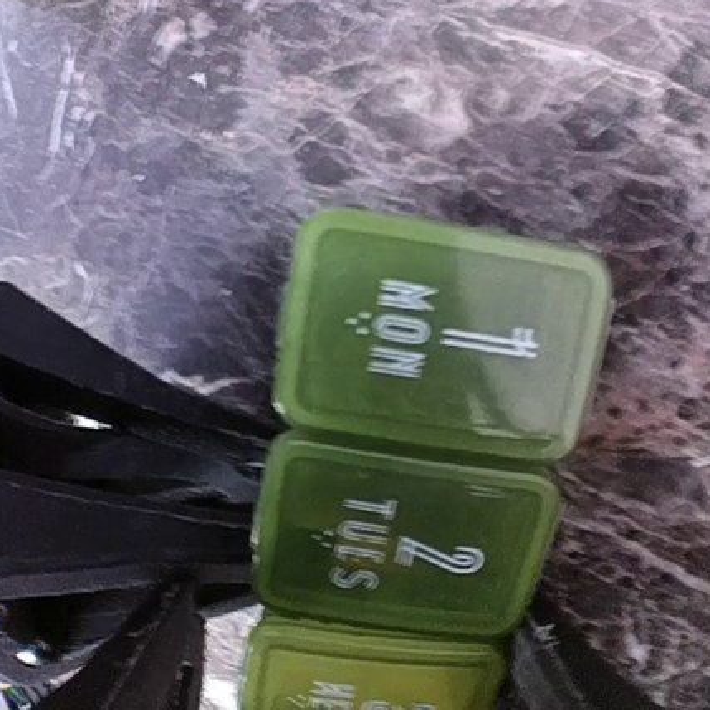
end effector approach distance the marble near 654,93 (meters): 0.020
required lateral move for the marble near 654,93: right
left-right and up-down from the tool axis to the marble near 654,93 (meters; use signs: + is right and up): 0.048, 0.086
